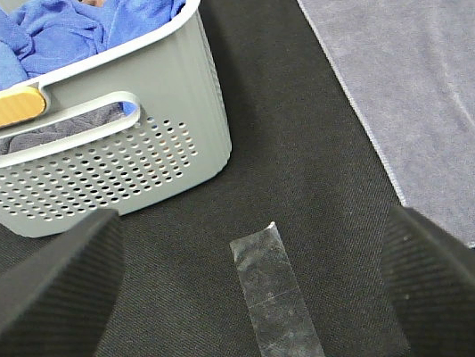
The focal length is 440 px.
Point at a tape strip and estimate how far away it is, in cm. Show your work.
Pixel: (272, 298)
Opposite edges: (248, 308), (299, 288)
Size in pixels = sqrt((299 - 248)^2 + (308 - 288)^2) = 55 px
Physical size ≈ 4.5 cm
Distance = focal length * physical size / size in pixels = 440 * 4.5 / 55 = 36.0 cm
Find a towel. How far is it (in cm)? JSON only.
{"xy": [432, 53], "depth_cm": 50.8}
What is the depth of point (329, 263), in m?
0.37
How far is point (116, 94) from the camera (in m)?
0.31
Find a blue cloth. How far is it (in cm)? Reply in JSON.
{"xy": [67, 21], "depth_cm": 52.8}
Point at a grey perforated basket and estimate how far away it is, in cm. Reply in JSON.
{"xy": [146, 99], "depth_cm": 32.7}
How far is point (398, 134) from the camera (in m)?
0.44
